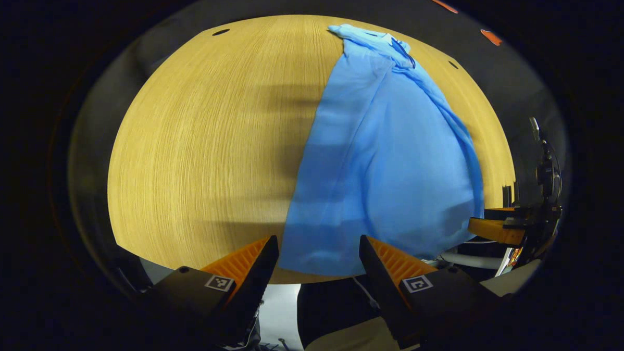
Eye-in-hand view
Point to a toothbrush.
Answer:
Toothbrush not found.
